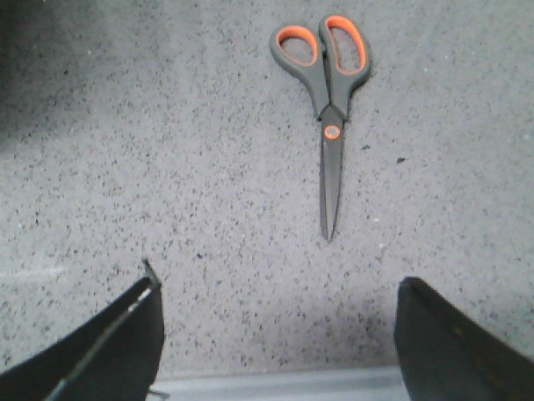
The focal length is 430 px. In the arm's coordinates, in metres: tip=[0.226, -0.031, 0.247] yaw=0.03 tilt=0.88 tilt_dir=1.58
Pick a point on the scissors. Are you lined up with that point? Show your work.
Scissors: at (330, 84)
Spot straight below the gripper: (281, 372)
Gap right in the image ~ 0.042 m
Gap up in the image ~ 0.198 m
Image right, in the arm's axes = (cos(yaw), sin(yaw)) = (cos(0.03), sin(0.03)) = (1.000, 0.030)
Image up, in the arm's axes = (-sin(yaw), cos(yaw)) = (-0.030, 1.000)
Move = gap right * image right + gap up * image up = 0.042 * (1.000, 0.030) + 0.198 * (-0.030, 1.000) = (0.036, 0.199) m
New position = tip + move = (0.226, -0.031) + (0.036, 0.199) = (0.262, 0.168) m
Length of the move = sqrt(0.036**2 + 0.199**2) = 0.202 m
Lined up (within 0.02 m)? 0.202 >= 0.02, so no
